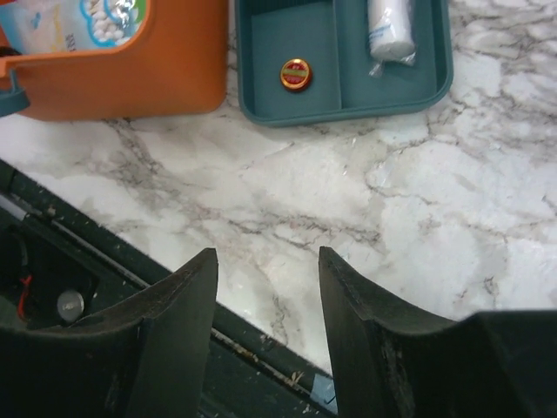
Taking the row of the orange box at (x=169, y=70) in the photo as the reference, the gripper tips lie below it.
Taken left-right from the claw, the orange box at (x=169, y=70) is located 6.5 centimeters left.
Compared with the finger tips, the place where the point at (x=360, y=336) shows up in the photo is lower.
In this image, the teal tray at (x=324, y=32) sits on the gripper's right.
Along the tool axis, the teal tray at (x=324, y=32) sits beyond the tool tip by 21.3 centimeters.
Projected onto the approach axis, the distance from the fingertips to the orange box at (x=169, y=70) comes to 13.0 centimeters.
